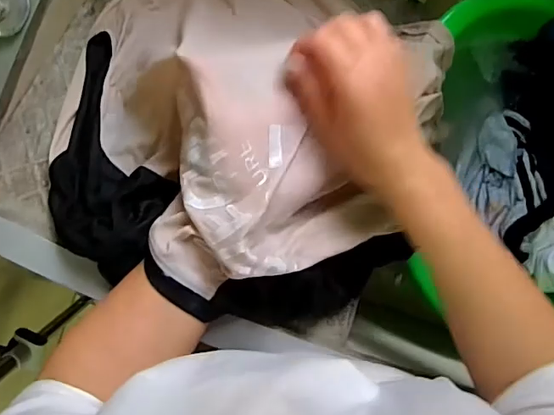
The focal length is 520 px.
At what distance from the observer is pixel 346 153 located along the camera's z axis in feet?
1.179

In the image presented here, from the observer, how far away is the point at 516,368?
335 millimetres

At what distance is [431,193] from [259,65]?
0.151m

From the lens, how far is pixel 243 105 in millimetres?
349

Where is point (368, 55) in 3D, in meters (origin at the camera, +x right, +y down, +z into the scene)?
(0.064, -0.103, 0.343)

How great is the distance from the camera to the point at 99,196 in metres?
0.394

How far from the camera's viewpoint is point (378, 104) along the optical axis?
0.334 m

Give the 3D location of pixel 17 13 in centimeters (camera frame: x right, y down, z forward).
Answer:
(-20.7, -15.5, 36.2)

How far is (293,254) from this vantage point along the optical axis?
36.7 cm

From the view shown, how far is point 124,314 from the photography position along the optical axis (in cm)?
34.2

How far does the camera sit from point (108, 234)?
0.365 m

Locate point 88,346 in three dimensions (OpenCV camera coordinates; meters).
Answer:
(-0.126, 0.098, 0.332)

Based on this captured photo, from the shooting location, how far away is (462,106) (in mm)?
578

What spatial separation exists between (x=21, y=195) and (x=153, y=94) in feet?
0.453
